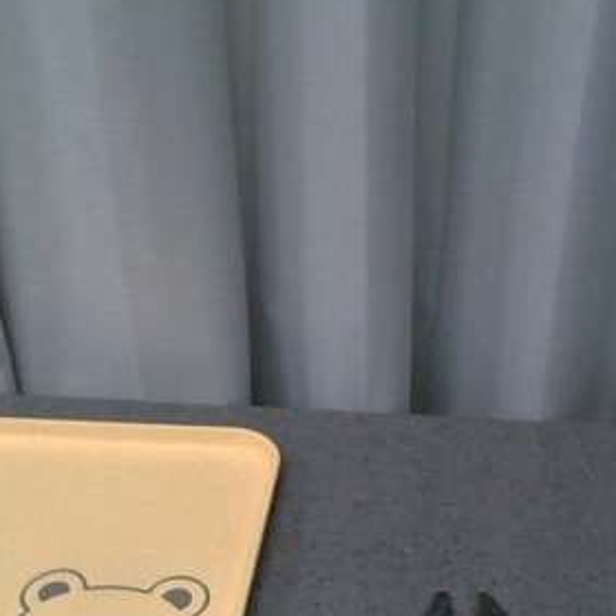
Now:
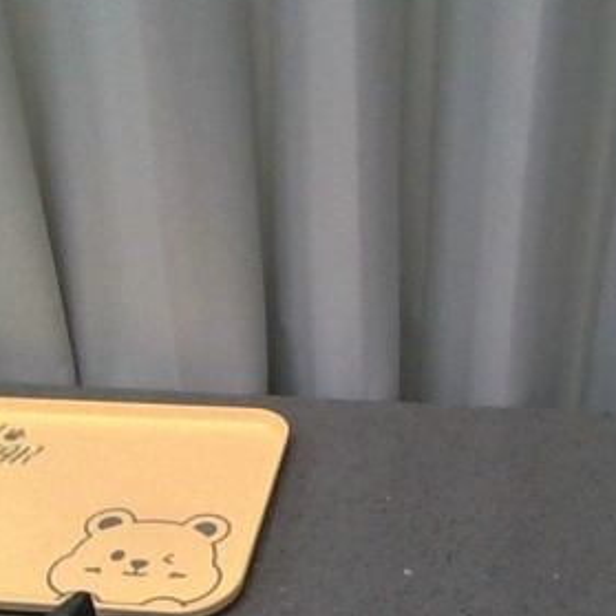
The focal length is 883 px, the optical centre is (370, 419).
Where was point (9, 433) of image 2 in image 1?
out of view
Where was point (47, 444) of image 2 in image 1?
out of view
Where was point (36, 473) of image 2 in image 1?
out of view
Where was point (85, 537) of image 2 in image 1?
[20, 613]
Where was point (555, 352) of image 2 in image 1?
[598, 353]
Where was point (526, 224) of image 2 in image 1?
[574, 200]
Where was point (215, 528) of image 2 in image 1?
[189, 598]
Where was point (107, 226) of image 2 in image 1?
[46, 201]
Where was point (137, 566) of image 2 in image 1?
out of view
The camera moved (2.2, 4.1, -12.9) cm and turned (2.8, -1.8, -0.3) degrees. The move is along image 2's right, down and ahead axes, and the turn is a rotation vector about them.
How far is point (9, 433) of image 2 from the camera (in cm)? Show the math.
In image 1: out of view, so can't triangulate
Depth by eye ≈ 67.6 cm
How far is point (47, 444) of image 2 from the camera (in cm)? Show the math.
In image 1: out of view, so can't triangulate
Depth by eye ≈ 66.3 cm
